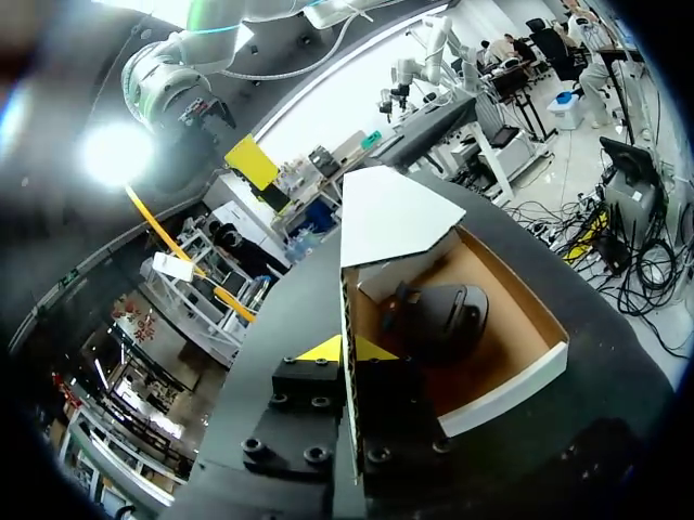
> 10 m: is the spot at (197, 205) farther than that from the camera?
no
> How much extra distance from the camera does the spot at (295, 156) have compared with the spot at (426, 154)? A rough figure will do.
3.3 m
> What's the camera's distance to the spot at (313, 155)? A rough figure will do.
4.2 m
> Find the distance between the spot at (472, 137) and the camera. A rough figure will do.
1.7 m
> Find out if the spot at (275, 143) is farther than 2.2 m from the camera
yes
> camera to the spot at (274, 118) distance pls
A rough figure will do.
3.9 m
